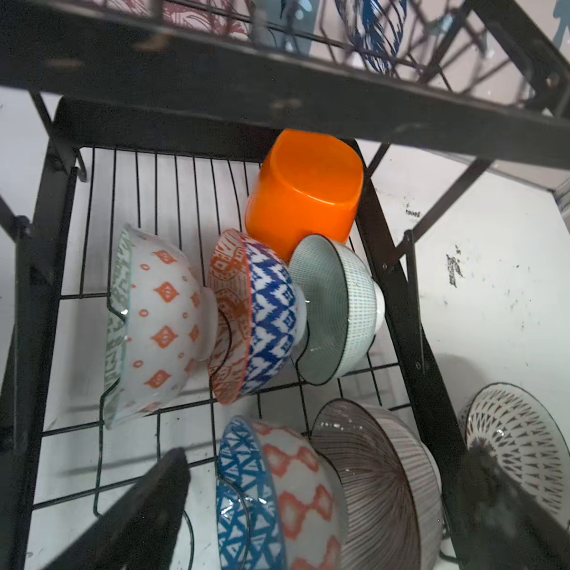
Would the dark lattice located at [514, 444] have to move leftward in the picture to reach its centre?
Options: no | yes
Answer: yes
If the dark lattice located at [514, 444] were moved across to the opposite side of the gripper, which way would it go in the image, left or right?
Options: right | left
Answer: left
